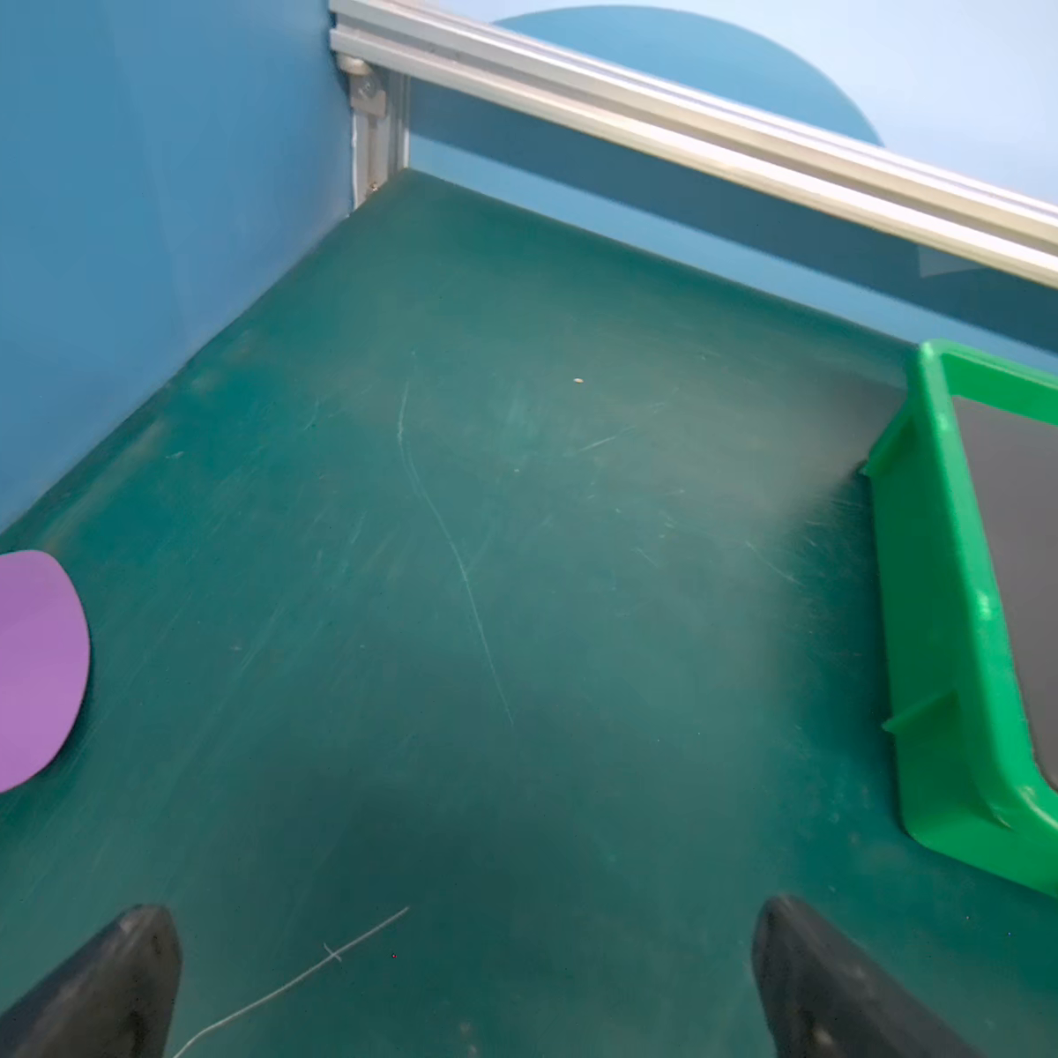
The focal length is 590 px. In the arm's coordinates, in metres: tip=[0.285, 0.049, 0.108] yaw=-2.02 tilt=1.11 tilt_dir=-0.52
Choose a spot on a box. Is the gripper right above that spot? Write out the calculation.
Box: pixel (962, 732)
Spot straight below the gripper: (428, 948)
Gap right in the image: about 0.168 m
Gap up in the image: about 0.055 m
Image right, in the arm's axes = (cos(yaw), sin(yaw)) = (cos(-2.02), sin(-2.02)) = (-0.434, -0.901)
Image up, in the arm's axes = (-sin(yaw), cos(yaw)) = (0.901, -0.434)
Move = gap right * image right + gap up * image up = 0.168 * (-0.434, -0.901) + 0.055 * (0.901, -0.434) = (-0.023, -0.175) m
Target = tip + move = (0.285, 0.049) + (-0.023, -0.175) = (0.262, -0.126) m
Distance to move = sqrt((-0.023)^2 + (-0.175)^2) = 0.177 m
Lined up (within 0.02 m)? 0.177 >= 0.02, so no
